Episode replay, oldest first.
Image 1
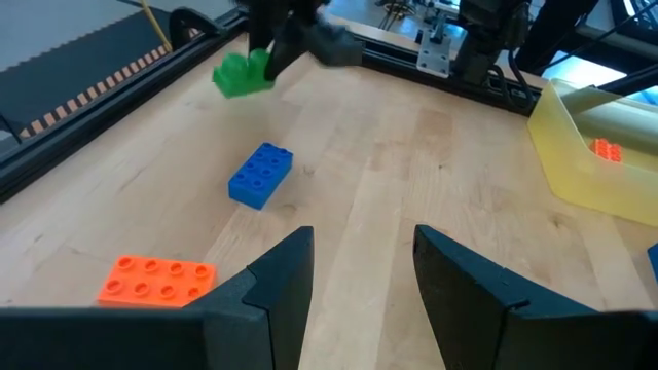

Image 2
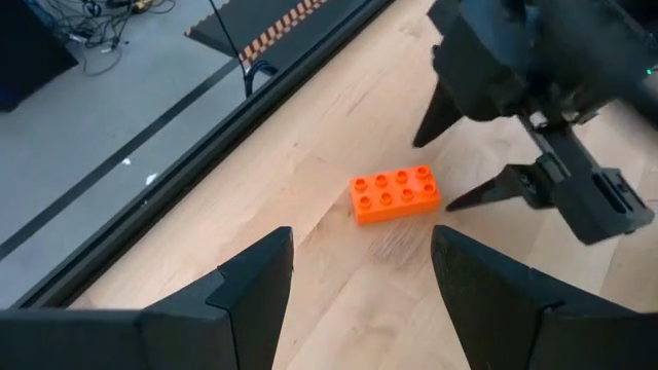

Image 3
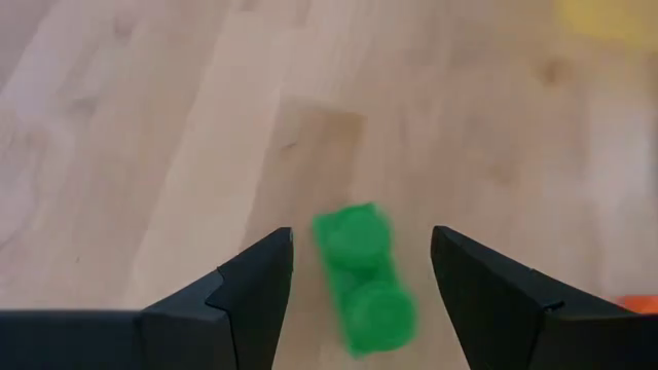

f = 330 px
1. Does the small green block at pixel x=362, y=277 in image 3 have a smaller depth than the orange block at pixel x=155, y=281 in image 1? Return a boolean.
True
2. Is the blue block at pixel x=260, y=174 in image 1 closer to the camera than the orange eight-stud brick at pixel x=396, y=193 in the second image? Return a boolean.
False
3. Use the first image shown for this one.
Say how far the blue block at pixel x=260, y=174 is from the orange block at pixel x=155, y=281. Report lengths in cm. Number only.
11.9
